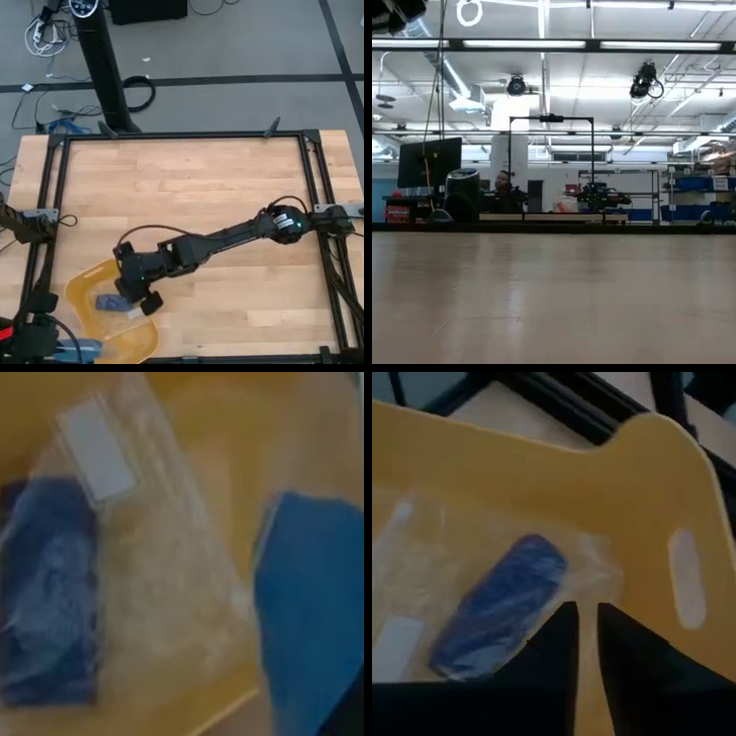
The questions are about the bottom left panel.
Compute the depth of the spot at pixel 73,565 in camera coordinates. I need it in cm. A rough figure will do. 38 cm
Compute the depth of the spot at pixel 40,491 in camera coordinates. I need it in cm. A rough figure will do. 39 cm
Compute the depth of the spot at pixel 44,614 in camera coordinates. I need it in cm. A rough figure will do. 37 cm
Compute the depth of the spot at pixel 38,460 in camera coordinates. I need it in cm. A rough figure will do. 39 cm
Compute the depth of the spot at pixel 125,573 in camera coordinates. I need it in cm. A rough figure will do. 38 cm
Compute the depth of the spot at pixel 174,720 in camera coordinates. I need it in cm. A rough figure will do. 34 cm
